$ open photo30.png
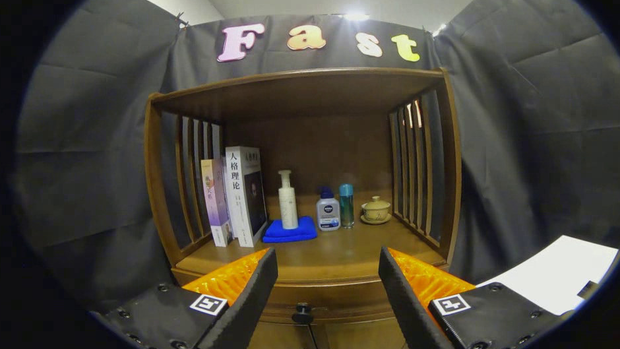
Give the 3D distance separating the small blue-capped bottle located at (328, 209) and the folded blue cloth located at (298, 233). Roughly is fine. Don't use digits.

four inches

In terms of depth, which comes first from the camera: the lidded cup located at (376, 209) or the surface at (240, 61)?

the lidded cup located at (376, 209)

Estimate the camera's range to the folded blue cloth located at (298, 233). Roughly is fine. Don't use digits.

twenty-one inches

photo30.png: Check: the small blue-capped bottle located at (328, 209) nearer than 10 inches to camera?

no

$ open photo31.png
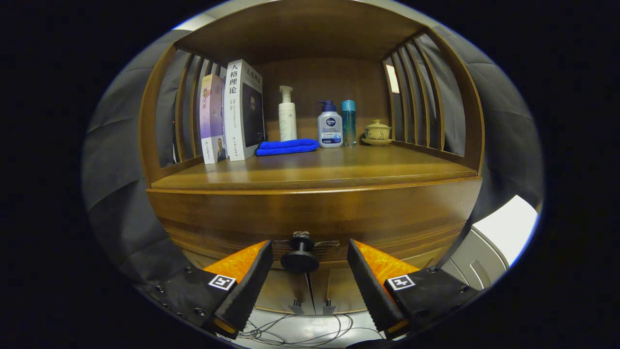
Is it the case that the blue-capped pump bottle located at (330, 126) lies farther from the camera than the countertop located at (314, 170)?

yes

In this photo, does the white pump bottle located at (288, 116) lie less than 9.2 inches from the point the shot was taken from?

no

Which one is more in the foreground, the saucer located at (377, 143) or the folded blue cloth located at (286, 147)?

the folded blue cloth

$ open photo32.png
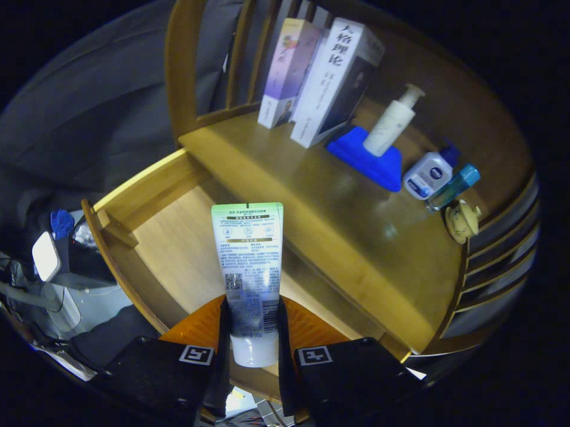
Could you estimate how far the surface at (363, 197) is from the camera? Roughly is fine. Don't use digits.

ten inches

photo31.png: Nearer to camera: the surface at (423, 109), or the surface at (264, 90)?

the surface at (423, 109)

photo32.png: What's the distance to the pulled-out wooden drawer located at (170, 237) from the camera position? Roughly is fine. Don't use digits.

eleven inches

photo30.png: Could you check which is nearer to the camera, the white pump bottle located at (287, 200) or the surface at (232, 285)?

the surface at (232, 285)

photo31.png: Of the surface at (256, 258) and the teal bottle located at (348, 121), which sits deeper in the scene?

the teal bottle located at (348, 121)

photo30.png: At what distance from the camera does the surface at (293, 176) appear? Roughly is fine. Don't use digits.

twenty-six inches

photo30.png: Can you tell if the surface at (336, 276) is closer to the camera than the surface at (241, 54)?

yes

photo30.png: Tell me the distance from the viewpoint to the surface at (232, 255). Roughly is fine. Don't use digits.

seventeen inches

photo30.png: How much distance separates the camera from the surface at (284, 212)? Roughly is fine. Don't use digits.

twenty-three inches

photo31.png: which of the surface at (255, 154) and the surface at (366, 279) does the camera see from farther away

the surface at (255, 154)

